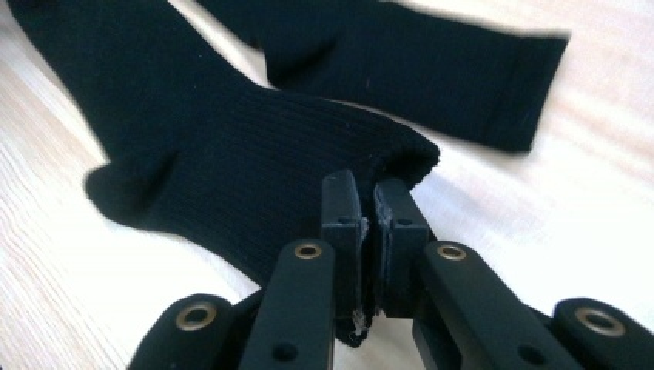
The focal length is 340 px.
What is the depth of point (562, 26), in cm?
18.0
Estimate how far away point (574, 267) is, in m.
0.130
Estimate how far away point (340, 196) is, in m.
0.086
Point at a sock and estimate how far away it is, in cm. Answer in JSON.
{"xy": [455, 74], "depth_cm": 16.8}
